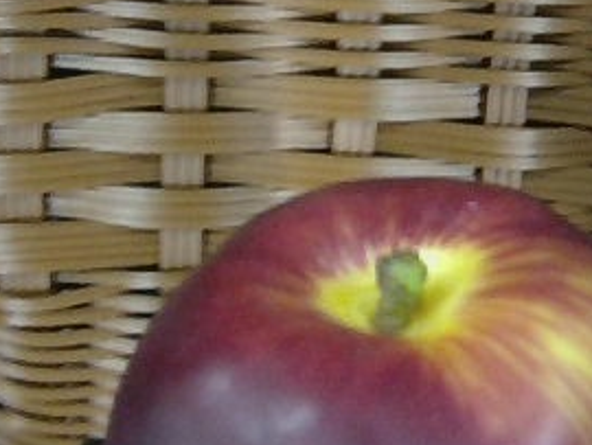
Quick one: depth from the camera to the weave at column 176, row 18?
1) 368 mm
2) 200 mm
2)
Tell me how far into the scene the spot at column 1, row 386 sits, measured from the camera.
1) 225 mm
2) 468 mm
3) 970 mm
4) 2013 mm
1)
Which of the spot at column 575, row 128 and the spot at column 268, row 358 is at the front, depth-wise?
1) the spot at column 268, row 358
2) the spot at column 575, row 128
1)
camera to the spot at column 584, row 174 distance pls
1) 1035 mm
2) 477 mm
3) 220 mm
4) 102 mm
3)
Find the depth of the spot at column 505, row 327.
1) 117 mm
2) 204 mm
1)
